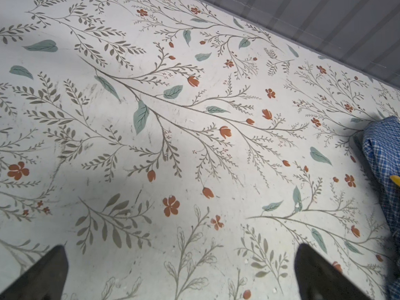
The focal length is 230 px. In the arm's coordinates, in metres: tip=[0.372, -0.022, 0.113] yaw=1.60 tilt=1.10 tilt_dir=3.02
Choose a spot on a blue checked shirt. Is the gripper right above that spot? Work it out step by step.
Blue checked shirt: at (398, 156)
Where the gripper would land: (141, 277)
Error right in the image ≈ 0.298 m
Error up in the image ≈ 0.118 m
Image right, in the arm's axes = (cos(yaw), sin(yaw)) = (cos(1.60), sin(1.60)) = (-0.029, 1.000)
Image up, in the arm's axes = (-sin(yaw), cos(yaw)) = (-1.000, -0.029)
Move = error right * image right + error up * image up = 0.298 * (-0.029, 1.000) + 0.118 * (-1.000, -0.029) = (-0.127, 0.295) m
Target = tip + move = (0.372, -0.022) + (-0.127, 0.295) = (0.245, 0.273) m
Length of the move = sqrt((-0.127)^2 + 0.295^2) = 0.321 m
Lined up (within 0.02 m)? 0.321 >= 0.02, so no
